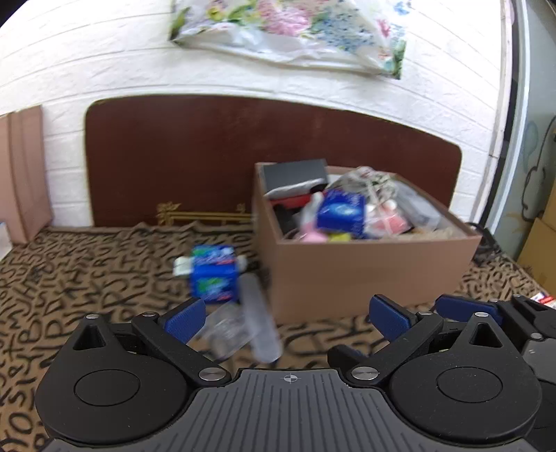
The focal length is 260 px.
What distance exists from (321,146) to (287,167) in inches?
4.92

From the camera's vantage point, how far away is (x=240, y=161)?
453mm

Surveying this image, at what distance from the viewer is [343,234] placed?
11.18 inches

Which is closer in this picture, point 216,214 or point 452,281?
point 452,281

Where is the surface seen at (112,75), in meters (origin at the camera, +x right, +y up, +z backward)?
(-0.325, 0.297, -0.326)

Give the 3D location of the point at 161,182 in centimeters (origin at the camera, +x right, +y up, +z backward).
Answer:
(-23.6, 10.1, -43.5)

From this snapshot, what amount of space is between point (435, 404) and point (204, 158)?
0.47 meters

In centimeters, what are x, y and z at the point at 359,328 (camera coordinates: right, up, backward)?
(8.8, -11.4, -29.8)

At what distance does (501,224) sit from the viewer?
0.77 meters

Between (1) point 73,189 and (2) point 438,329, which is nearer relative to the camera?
(2) point 438,329

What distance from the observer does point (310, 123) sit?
17.54 inches

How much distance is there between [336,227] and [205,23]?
0.39 m

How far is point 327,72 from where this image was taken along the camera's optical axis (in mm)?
430

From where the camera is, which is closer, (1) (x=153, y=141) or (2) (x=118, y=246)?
(2) (x=118, y=246)

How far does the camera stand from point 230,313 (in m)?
0.28

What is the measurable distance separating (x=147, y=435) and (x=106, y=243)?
0.43 meters

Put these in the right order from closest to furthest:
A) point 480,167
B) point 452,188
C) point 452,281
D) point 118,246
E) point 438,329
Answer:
point 438,329
point 452,281
point 118,246
point 452,188
point 480,167

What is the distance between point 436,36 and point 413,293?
0.62m

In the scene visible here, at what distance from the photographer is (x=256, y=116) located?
16.55 inches

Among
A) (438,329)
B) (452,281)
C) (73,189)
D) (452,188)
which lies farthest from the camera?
(452,188)

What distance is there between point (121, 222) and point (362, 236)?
45.4 centimetres

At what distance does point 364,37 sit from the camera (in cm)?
35.1

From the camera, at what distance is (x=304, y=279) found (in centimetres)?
26.0
